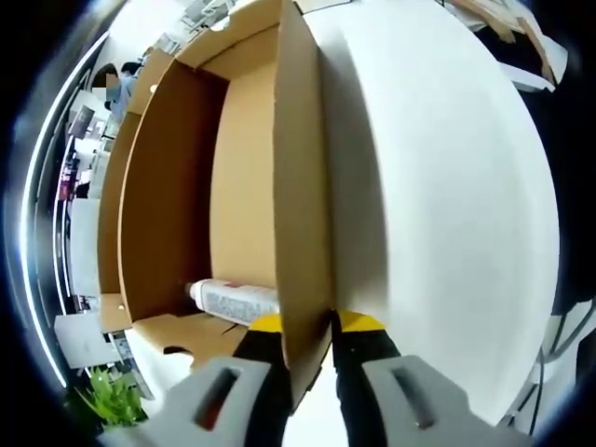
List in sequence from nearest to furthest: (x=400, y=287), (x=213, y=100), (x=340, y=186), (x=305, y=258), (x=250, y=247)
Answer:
(x=305, y=258) → (x=400, y=287) → (x=340, y=186) → (x=250, y=247) → (x=213, y=100)

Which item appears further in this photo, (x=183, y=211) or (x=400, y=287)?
(x=183, y=211)

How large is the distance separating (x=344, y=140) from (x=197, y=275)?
0.195m

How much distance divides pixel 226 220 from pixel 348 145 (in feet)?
0.421

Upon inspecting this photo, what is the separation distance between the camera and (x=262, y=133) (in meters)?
0.174

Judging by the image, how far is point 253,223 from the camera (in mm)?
165

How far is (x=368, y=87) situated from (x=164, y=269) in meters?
0.258

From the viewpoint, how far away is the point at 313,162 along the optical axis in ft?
0.354

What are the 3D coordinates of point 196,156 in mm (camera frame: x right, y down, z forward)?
(-127, -78, 185)

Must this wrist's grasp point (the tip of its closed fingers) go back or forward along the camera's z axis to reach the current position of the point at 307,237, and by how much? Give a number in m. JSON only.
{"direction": "back", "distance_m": 0.032}

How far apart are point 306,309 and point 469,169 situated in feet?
0.478

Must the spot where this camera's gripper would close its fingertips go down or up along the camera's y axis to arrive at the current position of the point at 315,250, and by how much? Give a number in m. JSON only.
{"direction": "up", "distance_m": 0.038}

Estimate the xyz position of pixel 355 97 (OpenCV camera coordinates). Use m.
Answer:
(0.040, -0.112, 0.141)

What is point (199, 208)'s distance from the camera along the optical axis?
0.631 ft

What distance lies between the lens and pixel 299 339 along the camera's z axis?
7.3cm

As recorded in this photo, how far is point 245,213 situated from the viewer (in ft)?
0.553

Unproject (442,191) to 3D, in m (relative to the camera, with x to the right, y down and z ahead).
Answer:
(0.094, -0.024, 0.114)

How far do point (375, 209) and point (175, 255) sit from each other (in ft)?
0.625

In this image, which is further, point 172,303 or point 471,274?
point 172,303

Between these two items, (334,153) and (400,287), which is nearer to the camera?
(400,287)

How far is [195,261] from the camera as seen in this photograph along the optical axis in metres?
0.184

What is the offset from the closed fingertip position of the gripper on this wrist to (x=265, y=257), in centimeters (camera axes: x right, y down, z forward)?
(-3.4, -2.4, 3.4)

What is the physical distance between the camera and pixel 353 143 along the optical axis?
0.140 m

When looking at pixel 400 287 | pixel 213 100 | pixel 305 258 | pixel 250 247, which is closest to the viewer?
pixel 305 258

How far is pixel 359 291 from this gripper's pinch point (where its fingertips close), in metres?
0.039

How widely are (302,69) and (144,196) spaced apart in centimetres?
17.5

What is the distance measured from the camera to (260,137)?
17.4cm
